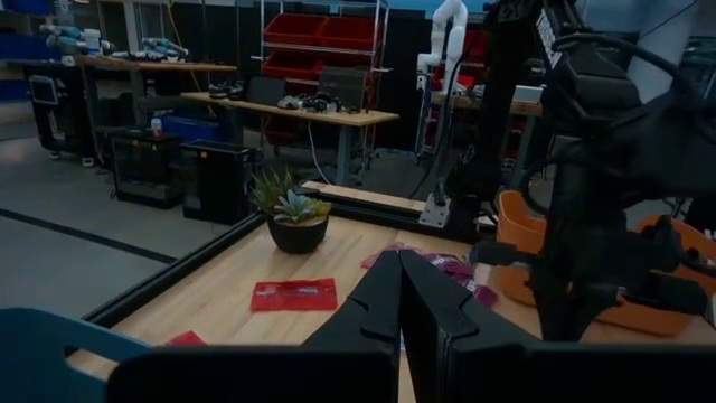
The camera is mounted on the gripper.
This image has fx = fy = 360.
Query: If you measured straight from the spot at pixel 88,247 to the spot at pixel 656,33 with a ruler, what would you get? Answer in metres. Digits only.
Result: 5.49
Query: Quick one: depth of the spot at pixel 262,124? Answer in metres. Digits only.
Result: 3.44
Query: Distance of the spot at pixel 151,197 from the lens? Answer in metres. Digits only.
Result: 2.71
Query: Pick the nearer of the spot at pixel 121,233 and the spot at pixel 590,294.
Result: spot at pixel 590,294
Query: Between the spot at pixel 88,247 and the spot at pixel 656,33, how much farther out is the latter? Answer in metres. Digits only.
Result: 1.73
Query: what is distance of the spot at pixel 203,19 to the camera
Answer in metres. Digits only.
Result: 4.01
